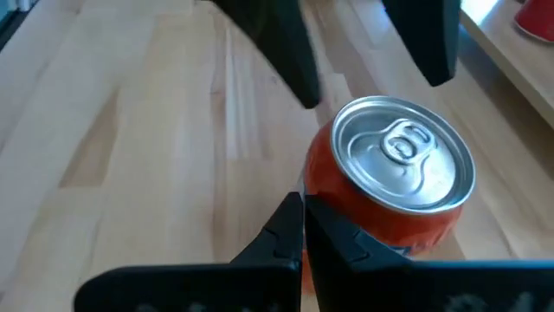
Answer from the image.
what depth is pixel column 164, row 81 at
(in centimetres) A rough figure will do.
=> 29 cm.
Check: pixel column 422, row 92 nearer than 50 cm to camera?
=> Yes
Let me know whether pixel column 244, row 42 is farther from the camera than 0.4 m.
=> No
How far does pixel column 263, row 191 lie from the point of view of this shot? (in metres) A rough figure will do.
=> It's 0.23 m away.
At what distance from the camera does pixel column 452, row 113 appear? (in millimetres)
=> 303 mm from the camera.
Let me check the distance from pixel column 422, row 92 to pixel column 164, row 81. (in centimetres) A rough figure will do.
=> Around 28 cm.
